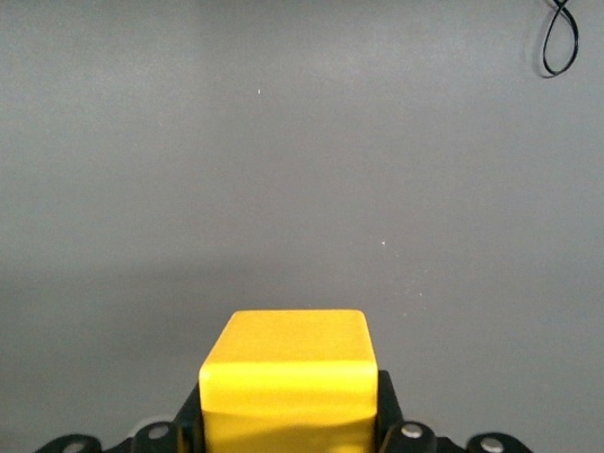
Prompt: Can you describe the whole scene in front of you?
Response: I see a mostly bare, plain grey surface with a few tiny pale specks on it. At the bottom, a yellow block-shaped object sits between the black parts of my gripper, which have round screw heads. A thin black cable makes a loop in the top right corner.

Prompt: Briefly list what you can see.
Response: A yellow block, black gripper parts, a looped black cable, a grey surface

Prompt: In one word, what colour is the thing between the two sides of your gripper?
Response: Yellow

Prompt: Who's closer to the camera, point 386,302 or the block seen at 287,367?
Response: block seen at 287,367

